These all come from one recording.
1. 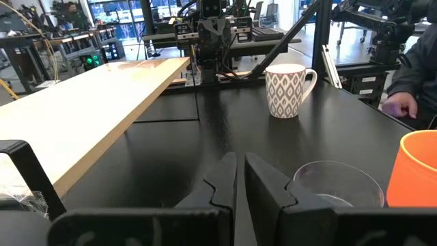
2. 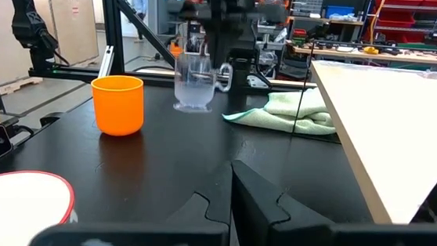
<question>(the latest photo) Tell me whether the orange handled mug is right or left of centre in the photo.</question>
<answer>left</answer>
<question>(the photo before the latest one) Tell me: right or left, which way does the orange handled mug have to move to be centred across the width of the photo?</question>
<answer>left</answer>
